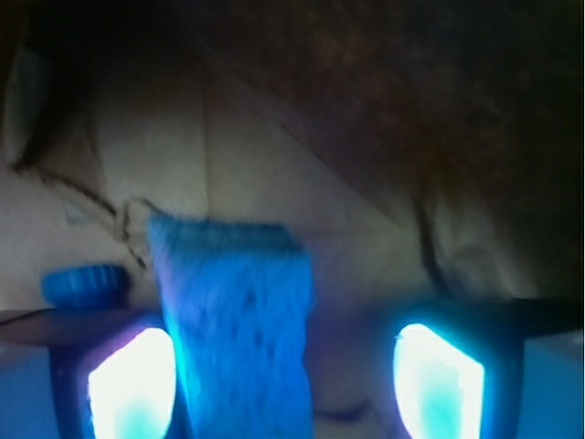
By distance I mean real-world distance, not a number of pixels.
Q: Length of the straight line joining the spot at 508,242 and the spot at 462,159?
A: approx 30 mm
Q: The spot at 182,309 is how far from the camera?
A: Roughly 73 mm from the viewpoint.
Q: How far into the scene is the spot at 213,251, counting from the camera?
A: Roughly 76 mm from the viewpoint.
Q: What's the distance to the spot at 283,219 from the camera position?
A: Estimated at 84 mm.
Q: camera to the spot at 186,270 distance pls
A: Approximately 74 mm.
